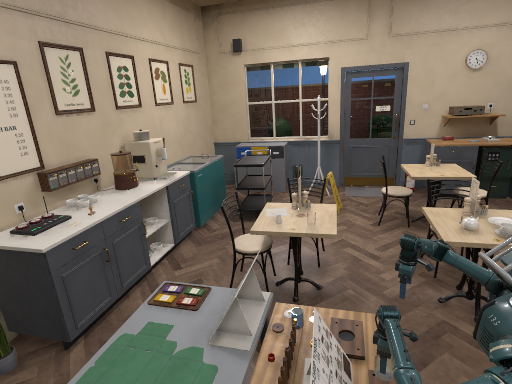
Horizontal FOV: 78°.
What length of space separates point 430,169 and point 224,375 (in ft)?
12.783

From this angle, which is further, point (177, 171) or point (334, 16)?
point (334, 16)

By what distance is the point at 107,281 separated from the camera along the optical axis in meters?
2.769

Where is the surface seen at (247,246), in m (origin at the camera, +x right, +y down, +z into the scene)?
(-0.079, 0.509, 2.933)

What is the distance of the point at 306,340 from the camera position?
4.793ft

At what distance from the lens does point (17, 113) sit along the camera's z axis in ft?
8.572

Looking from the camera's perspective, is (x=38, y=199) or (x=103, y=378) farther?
(x=38, y=199)

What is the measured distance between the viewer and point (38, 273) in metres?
2.266

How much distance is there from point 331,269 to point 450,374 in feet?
4.655

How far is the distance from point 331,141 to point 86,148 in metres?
4.172

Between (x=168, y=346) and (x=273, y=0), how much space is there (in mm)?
5811

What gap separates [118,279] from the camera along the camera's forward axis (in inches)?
114.60

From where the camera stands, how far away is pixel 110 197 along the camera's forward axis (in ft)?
10.641

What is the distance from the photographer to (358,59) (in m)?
5.440

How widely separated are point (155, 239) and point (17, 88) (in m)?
2.117

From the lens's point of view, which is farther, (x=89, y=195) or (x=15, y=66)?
(x=89, y=195)

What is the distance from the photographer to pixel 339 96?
569.8cm

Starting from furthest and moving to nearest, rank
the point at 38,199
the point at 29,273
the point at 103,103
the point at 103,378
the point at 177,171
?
the point at 177,171 > the point at 103,103 > the point at 38,199 > the point at 29,273 > the point at 103,378

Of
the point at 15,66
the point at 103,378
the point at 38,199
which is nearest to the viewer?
the point at 103,378

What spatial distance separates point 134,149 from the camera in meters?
3.782

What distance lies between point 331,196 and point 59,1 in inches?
180.13

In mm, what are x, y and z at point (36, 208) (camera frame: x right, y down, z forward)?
(-1955, 147, 2796)

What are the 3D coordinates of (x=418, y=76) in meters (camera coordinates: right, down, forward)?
(2.735, -1.944, 5.284)
